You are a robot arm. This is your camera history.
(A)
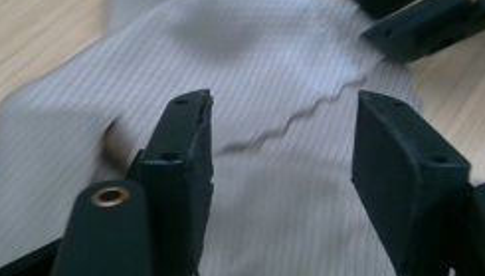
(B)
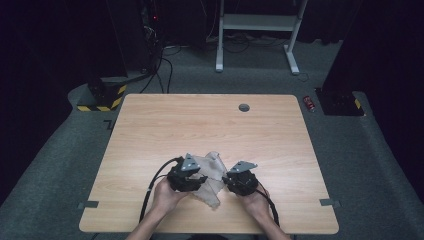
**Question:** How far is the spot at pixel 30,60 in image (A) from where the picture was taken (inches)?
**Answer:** Somewhere near 7.2 inches.

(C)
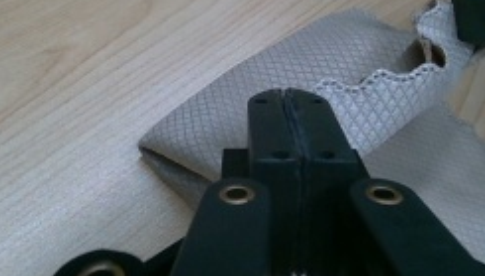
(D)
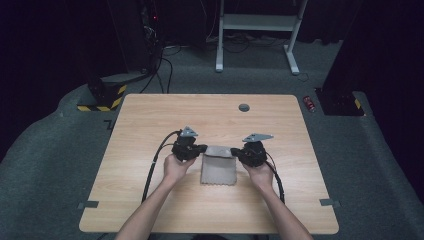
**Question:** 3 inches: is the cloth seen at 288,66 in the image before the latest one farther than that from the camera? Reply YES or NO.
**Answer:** YES

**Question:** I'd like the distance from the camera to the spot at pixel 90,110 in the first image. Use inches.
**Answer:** Approximately 6.3 inches.

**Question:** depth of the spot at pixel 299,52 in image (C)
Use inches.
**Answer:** I'd say 6.9 inches.

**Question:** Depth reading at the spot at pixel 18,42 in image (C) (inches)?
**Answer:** I'd estimate 7.1 inches.

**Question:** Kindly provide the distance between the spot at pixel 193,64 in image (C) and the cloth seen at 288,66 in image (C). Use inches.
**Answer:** roughly 1.7 inches

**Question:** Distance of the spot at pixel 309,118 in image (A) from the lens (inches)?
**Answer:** 6.7 inches from the camera.

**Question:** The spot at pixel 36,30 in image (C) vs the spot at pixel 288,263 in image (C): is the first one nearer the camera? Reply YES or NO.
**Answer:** NO

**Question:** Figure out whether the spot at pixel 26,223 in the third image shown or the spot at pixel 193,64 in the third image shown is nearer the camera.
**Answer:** The spot at pixel 26,223 in the third image shown, I think.

